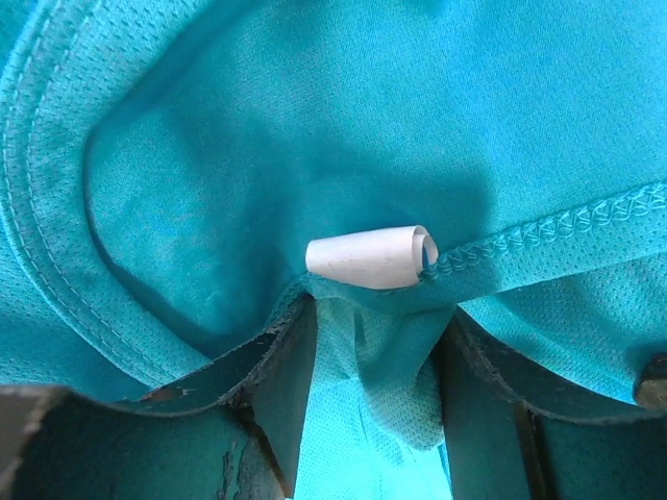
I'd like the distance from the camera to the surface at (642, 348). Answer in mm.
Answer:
Around 90 millimetres.
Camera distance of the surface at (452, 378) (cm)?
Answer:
11.7 centimetres or so.
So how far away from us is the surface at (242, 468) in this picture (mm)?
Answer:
Estimated at 78 millimetres.
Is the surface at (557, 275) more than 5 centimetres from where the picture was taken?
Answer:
yes
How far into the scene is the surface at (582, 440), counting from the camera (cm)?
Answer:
Looks like 4.8 centimetres.
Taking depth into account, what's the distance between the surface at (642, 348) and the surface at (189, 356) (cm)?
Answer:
approx 11.6 centimetres
